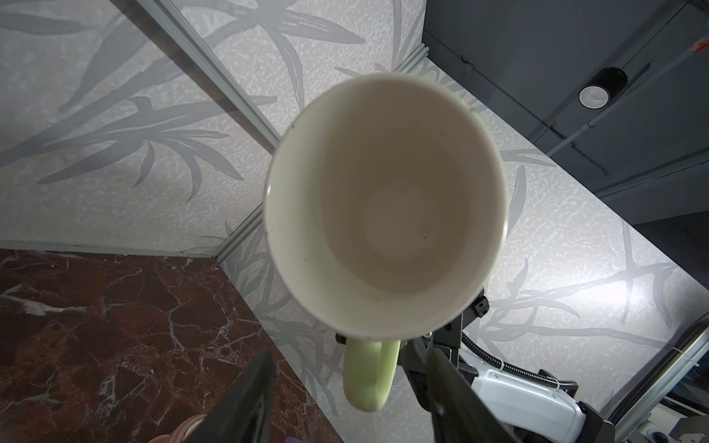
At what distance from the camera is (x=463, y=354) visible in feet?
1.066

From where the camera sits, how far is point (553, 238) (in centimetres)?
70.8

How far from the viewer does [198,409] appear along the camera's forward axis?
40.9 centimetres

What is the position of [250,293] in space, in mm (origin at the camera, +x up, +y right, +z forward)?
(-222, -332, 808)

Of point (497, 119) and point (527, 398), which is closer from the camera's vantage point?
point (527, 398)

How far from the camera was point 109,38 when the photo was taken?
0.314 m

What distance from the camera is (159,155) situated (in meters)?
0.466

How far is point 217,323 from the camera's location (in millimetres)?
584

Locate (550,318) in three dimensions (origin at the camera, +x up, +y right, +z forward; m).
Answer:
(-0.251, 0.541, 0.678)

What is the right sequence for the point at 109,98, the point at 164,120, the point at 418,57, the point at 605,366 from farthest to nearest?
the point at 418,57 > the point at 605,366 > the point at 164,120 > the point at 109,98

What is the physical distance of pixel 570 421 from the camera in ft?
1.041

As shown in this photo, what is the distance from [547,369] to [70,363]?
966 millimetres

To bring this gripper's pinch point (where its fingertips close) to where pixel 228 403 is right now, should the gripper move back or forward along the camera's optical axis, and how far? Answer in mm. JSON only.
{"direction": "back", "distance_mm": 30}

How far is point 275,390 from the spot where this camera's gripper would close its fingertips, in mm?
29

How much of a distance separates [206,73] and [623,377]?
1117 mm

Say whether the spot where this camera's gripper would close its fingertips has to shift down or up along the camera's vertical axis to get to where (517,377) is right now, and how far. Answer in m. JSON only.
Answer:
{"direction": "down", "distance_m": 0.147}

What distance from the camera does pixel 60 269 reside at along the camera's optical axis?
39.1 centimetres

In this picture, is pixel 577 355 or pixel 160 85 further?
pixel 577 355

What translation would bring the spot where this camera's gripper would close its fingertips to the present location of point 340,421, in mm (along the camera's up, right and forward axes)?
(-483, -35, 607)

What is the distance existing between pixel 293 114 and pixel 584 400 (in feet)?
3.341

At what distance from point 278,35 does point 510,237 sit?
2.473 ft

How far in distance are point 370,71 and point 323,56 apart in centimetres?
21.6

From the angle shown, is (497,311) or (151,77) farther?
(497,311)

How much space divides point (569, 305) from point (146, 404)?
0.943 meters

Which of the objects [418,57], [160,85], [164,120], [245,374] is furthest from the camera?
[418,57]

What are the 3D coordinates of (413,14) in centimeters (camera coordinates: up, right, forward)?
(55.4, 17.5, 71.4)

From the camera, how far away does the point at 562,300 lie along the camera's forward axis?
0.681m
